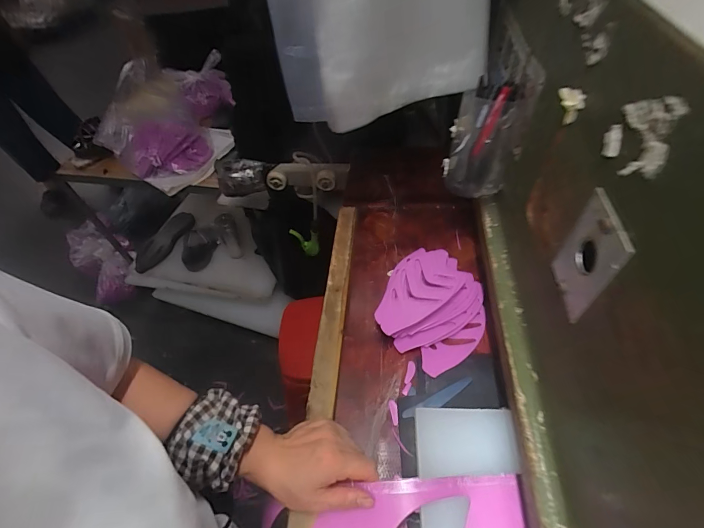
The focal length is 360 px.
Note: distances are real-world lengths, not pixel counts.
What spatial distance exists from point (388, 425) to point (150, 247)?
4.756ft

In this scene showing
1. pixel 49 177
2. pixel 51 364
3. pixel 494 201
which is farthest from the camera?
pixel 49 177

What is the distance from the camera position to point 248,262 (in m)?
1.447

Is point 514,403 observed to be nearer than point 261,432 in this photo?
Yes

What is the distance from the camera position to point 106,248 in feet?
5.701

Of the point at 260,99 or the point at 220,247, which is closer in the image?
the point at 260,99

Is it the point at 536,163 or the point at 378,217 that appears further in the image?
the point at 378,217

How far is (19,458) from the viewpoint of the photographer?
0.171 m

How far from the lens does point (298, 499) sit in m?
0.352

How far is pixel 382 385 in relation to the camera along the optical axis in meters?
0.460

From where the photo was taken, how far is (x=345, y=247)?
1.909ft

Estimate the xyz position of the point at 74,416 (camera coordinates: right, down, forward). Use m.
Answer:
(-0.155, 0.085, 0.204)

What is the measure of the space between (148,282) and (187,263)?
0.580 feet

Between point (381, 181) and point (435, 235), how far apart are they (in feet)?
0.609

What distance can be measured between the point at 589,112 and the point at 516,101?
0.129 meters

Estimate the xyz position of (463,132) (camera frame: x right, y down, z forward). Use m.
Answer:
(0.134, -0.158, 0.437)

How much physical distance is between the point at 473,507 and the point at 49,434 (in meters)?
0.348

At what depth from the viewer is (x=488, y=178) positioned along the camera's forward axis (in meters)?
0.464

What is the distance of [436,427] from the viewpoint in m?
0.404

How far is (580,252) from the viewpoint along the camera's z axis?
0.917 feet

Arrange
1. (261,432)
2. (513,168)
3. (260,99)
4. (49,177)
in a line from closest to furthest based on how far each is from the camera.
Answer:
1. (261,432)
2. (513,168)
3. (260,99)
4. (49,177)

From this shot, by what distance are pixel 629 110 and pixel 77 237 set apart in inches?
84.30

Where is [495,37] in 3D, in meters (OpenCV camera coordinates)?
(0.186, -0.295, 0.475)
